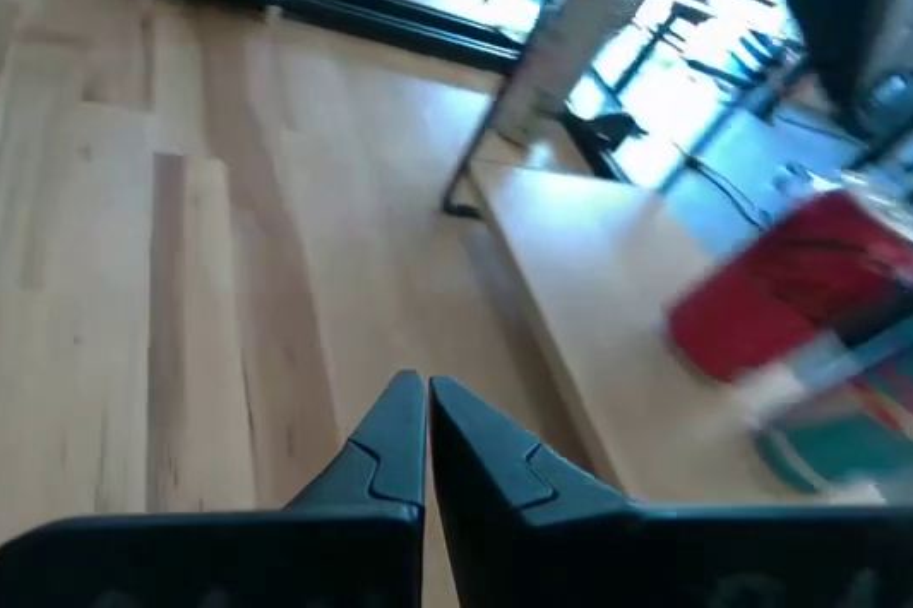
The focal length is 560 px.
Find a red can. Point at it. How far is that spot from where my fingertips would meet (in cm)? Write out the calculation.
Where the fingertips would meet: at (440, 396), depth ≈ 10.9 cm
Red can: at (833, 262), depth ≈ 27.1 cm
Forward = object depth − fingertip depth = 27.1 − 10.9 = 16.2 cm
Right of the fingertips ≈ 20.9 cm
Down from the fingertips ≈ -3.8 cm
Straight-line distance = √(forward² + right² + down²) = √(16.2² + 20.9² + (-3.8)²) = 26.7 cm
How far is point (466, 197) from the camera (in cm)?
43.4
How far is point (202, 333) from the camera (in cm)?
28.2
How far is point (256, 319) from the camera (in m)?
0.299
